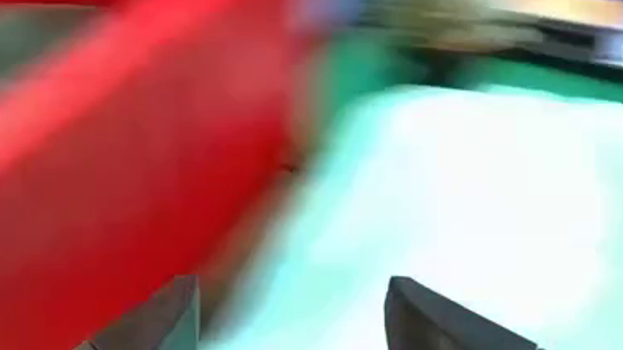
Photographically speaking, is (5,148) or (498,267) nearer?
(5,148)

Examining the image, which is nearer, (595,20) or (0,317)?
(0,317)

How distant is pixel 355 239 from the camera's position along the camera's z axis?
327 millimetres

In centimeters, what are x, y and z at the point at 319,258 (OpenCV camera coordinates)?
(0.4, 5.0, 31.8)

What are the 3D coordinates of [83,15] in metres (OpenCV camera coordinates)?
(-0.188, -0.132, 0.423)

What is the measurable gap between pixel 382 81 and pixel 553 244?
25.5cm

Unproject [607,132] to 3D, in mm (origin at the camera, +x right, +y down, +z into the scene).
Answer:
(201, -28, 401)

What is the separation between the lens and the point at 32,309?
188 millimetres

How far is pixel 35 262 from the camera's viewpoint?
0.182 m

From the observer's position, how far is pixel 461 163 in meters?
0.370

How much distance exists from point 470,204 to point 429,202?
2.5 centimetres

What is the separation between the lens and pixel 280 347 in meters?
0.281

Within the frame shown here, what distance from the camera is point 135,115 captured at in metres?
0.205

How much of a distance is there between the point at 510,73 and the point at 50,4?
1.408ft

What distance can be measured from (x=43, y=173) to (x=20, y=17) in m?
0.309

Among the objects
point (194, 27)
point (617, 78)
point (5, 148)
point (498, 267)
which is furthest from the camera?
point (617, 78)

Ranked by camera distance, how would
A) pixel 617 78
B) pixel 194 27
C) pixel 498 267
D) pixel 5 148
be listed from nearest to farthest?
pixel 5 148 → pixel 194 27 → pixel 498 267 → pixel 617 78

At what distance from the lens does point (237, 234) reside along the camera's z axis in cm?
33.3

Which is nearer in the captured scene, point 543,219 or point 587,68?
point 543,219

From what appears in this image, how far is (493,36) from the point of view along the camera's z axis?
533mm

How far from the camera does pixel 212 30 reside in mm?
232

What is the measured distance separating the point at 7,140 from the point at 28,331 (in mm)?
81

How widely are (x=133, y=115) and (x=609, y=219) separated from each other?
0.288 meters
